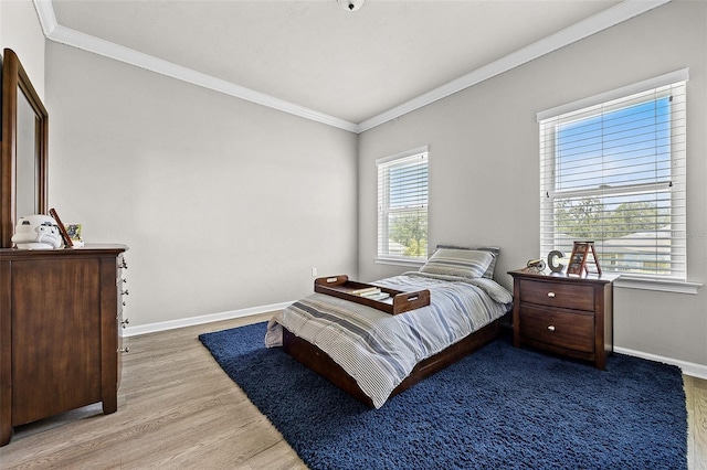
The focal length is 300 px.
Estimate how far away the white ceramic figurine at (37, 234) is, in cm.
157.4
